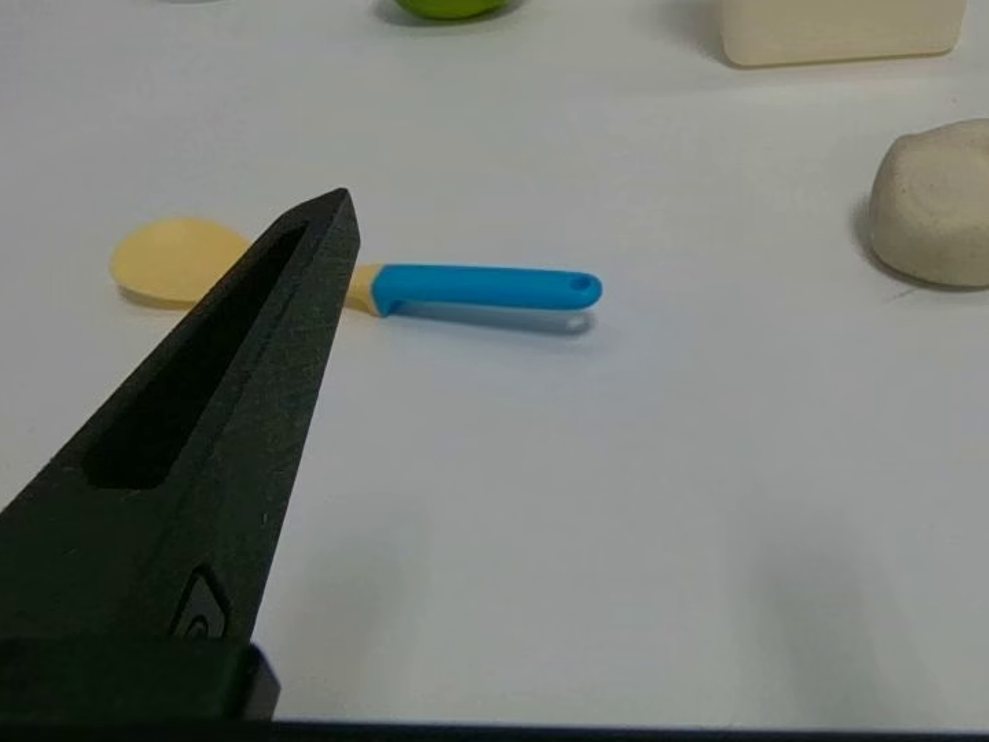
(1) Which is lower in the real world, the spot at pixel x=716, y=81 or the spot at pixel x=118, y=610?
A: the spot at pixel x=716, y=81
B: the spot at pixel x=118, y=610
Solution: A
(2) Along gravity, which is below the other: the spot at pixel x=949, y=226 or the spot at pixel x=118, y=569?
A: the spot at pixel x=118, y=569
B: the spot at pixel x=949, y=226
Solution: B
